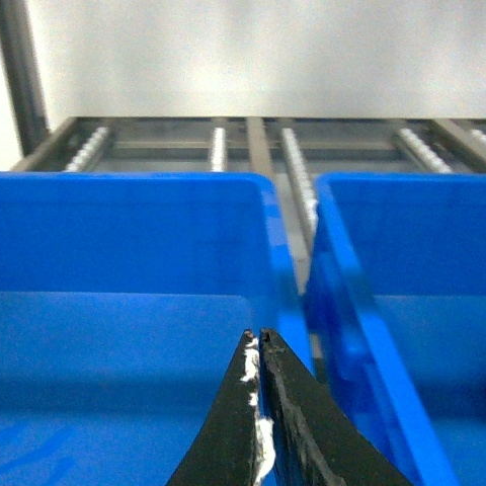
The lateral offset of the blue box at (71, 311) from the gripper fingertips is 17.8 cm to the left.
Projected onto the approach axis, the distance from the fingertips to the blue box at (71, 311) comes to 29.6 cm.
